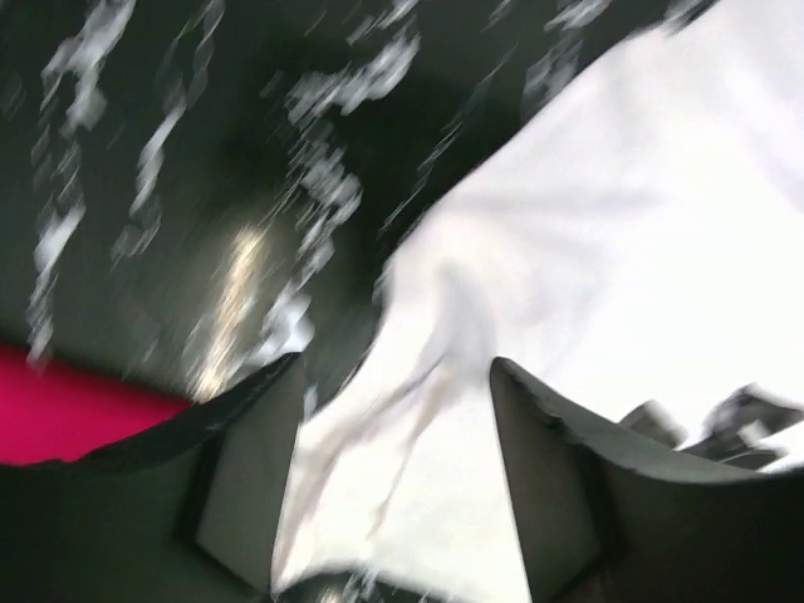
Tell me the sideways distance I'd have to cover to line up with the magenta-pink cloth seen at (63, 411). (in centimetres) left: 17.0 cm
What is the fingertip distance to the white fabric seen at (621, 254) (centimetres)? approximately 19.0 cm
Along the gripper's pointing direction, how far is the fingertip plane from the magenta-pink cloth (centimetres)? approximately 3.5 cm
